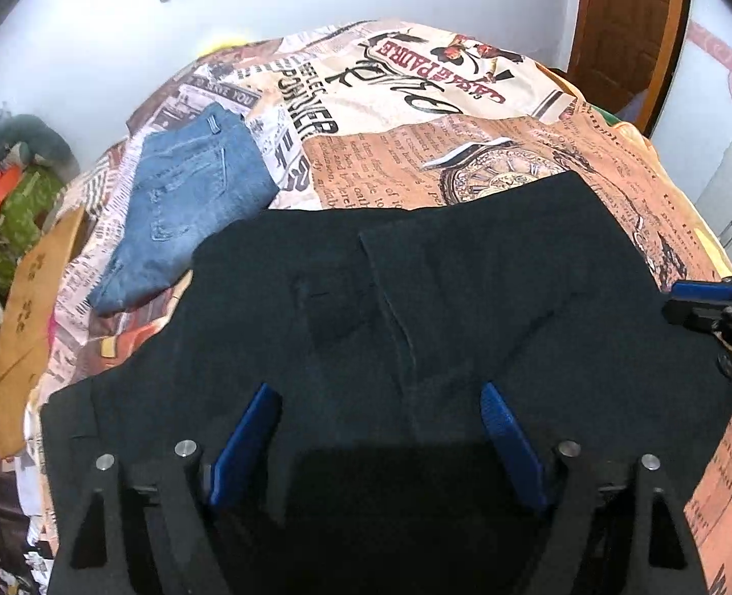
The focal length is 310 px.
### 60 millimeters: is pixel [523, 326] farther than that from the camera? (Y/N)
Y

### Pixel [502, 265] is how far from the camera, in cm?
15.0 centimeters

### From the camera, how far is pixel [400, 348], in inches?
4.9 inches

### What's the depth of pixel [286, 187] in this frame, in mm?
247 millimeters

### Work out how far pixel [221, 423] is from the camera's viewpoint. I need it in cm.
8.2 centimeters

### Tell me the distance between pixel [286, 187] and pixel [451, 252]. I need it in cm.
16.0 centimeters

